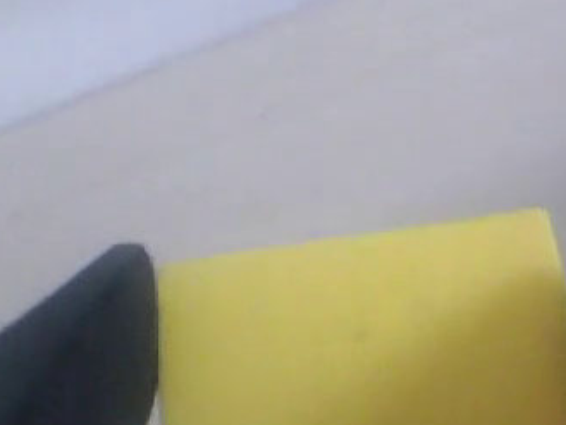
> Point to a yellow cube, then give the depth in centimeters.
column 370, row 396, 10.8 cm
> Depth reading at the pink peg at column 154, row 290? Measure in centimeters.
not found
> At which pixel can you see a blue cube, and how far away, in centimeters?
not in the image
